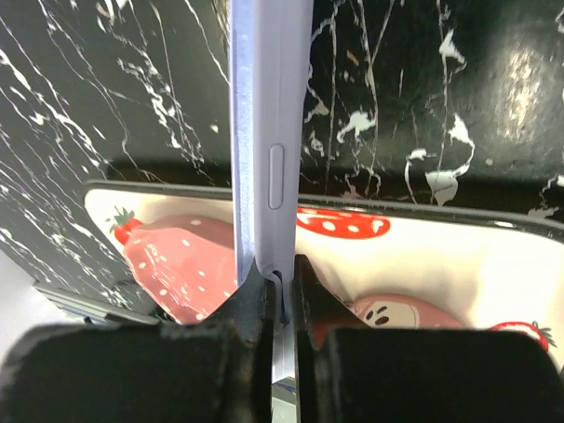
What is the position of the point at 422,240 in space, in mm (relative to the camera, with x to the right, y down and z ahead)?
(74, 15, 189)

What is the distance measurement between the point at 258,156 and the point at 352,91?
90 millimetres

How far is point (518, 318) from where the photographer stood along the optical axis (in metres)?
0.199

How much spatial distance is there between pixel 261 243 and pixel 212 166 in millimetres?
141

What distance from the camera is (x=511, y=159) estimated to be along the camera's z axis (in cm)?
14.4

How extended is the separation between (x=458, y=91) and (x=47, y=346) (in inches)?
5.77

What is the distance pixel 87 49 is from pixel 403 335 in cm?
23.0

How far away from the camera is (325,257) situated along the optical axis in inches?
9.35

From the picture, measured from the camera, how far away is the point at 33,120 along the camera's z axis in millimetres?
278

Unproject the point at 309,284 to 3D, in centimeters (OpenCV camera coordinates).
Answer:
(0.8, 2.1, 10.5)

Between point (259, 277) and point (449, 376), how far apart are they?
83mm

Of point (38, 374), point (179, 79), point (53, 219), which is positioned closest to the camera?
point (38, 374)

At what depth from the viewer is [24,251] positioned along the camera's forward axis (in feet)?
1.816

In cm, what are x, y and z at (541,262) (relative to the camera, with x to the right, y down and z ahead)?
(11.8, 2.3, 16.1)

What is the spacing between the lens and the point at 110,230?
0.325 meters

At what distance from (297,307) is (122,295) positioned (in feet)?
1.532

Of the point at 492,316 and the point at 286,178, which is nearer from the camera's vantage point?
the point at 286,178

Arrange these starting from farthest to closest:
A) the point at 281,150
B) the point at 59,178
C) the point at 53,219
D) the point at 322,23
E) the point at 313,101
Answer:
the point at 53,219, the point at 59,178, the point at 313,101, the point at 322,23, the point at 281,150

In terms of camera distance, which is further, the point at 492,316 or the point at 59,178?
the point at 59,178

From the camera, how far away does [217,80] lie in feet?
0.588

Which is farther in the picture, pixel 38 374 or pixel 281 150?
pixel 281 150

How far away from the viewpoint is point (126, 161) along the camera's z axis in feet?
0.863

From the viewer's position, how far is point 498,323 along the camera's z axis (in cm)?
21.0
